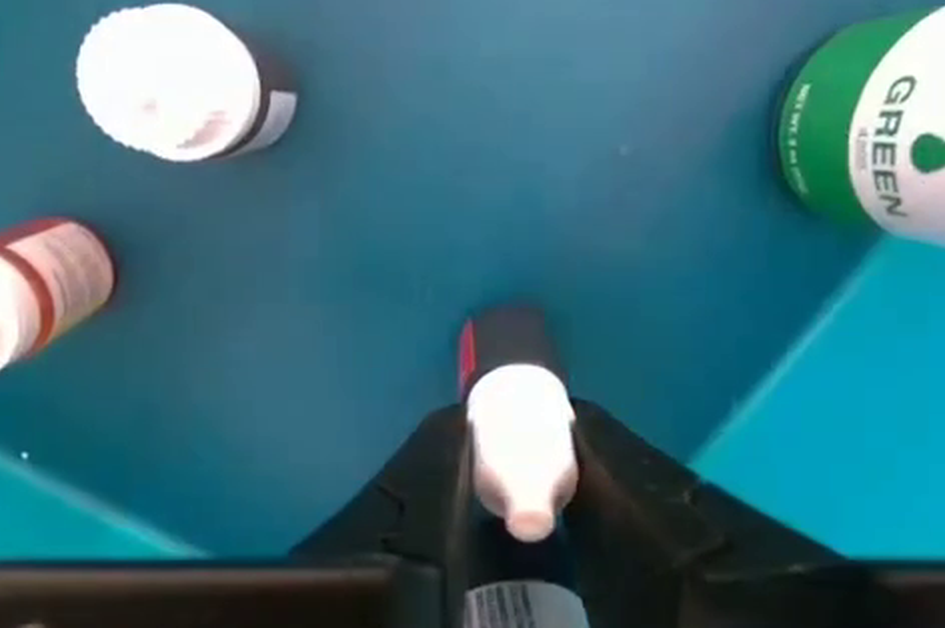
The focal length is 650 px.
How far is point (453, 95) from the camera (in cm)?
10.6
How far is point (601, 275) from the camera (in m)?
0.117
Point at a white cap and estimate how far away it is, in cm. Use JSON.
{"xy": [517, 403], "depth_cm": 9.0}
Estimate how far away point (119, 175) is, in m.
0.107
